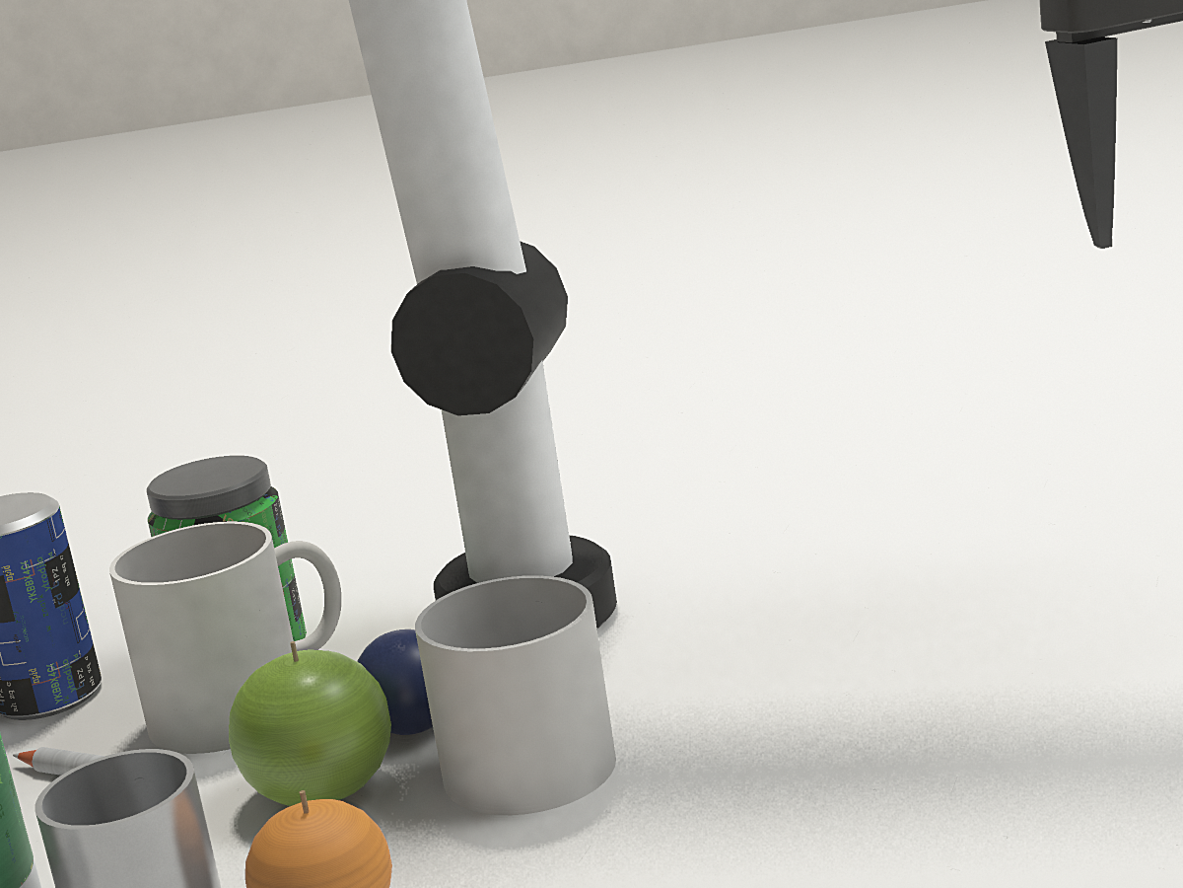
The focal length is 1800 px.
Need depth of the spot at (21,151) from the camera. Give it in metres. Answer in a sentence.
The spot at (21,151) lies at roughly 3.80 m from the camera.
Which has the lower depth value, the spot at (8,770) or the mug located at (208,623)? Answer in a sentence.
Of the spot at (8,770) and the mug located at (208,623), the lower depth value goes to the spot at (8,770).
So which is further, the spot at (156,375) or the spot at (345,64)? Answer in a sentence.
Comparing the spot at (345,64) and the spot at (156,375), the more distant object is the spot at (345,64).
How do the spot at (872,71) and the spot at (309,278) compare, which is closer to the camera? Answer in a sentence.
From the camera's viewpoint, the closer of the spot at (872,71) and the spot at (309,278) is the spot at (309,278).
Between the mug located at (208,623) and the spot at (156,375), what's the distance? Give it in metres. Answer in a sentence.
The vector from the mug located at (208,623) to the spot at (156,375) has a length of 0.89 m.
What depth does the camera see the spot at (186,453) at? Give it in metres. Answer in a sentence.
The spot at (186,453) has a depth from the camera of 1.54 m.
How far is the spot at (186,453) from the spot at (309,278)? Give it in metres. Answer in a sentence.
distance from the spot at (186,453) to the spot at (309,278) is roughly 0.65 m
